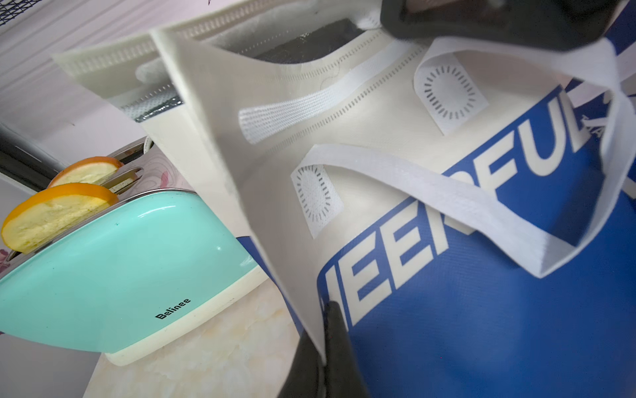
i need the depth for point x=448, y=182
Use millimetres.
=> 96mm
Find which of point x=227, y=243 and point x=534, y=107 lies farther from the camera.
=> point x=227, y=243
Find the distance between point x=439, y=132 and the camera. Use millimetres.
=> 109mm
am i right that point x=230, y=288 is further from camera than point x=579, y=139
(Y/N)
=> Y
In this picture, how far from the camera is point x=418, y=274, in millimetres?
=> 102mm
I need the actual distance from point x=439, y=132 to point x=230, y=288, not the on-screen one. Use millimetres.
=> 294mm
